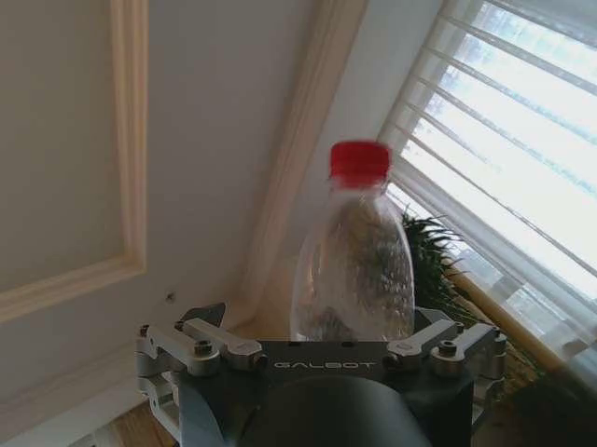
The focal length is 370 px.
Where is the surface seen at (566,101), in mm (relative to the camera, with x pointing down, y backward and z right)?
(-666, -1926, 1446)

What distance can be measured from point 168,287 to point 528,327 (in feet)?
8.10

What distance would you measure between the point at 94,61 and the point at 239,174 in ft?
3.40

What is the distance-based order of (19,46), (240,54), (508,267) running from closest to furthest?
1. (19,46)
2. (240,54)
3. (508,267)

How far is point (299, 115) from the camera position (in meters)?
2.20

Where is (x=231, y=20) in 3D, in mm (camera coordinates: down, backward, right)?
(-900, -1588, -276)

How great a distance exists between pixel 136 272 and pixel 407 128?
2129mm

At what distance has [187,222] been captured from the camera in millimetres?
2301

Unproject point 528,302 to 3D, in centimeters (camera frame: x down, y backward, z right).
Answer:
(50.3, -237.5, 153.2)

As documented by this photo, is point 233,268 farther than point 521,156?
Yes

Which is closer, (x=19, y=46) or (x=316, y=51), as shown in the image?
(x=19, y=46)

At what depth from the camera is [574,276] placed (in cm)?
211.6

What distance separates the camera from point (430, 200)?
2.71 m

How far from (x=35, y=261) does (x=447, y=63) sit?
2.69 meters

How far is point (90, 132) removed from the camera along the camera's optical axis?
1625 mm

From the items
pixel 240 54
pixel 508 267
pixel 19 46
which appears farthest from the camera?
pixel 508 267

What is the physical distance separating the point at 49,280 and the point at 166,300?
0.84 m

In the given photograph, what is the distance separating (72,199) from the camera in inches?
70.72

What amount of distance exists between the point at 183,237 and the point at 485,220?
6.564ft

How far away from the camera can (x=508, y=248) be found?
2362mm

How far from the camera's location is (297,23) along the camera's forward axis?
182.5 centimetres

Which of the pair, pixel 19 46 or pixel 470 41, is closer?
pixel 19 46

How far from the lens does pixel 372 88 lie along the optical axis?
7.280ft
